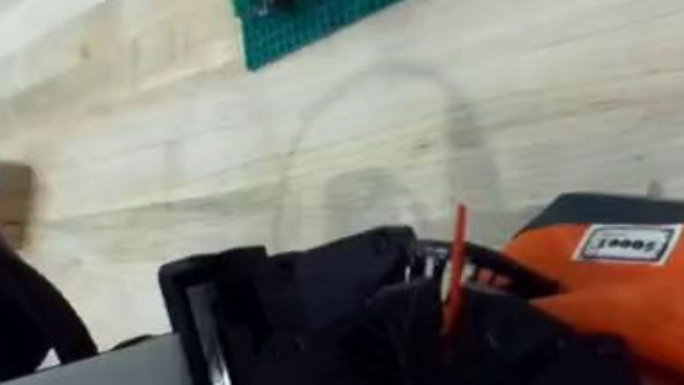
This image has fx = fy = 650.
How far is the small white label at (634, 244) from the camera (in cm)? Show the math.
Physical size ≈ 3.5 cm
Endpoints: (578, 244), (674, 244)
Size in pixels = 674 − 578 = 96 px
Depth = focal length × physical size ÷ size in pixels = 650 × 3.5 ÷ 96 = 23.7 cm
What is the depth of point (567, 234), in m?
0.26
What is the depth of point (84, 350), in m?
0.21
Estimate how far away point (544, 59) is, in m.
0.31
